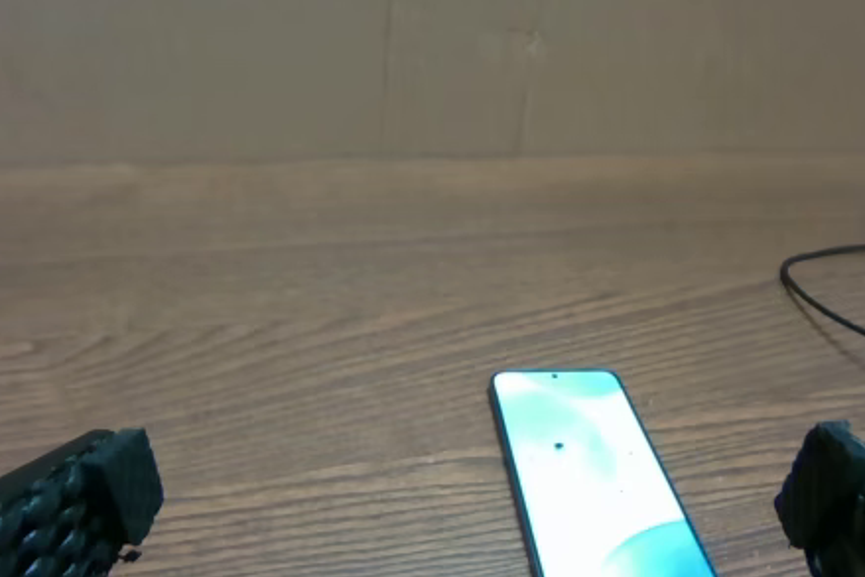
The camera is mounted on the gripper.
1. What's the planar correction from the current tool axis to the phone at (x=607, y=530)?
The in-plane displacement from the gripper axis to the phone at (x=607, y=530) amounts to 7.1 cm right and 16.4 cm down.
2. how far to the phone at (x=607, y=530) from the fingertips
The gap from the gripper tips to the phone at (x=607, y=530) is around 21.7 cm.
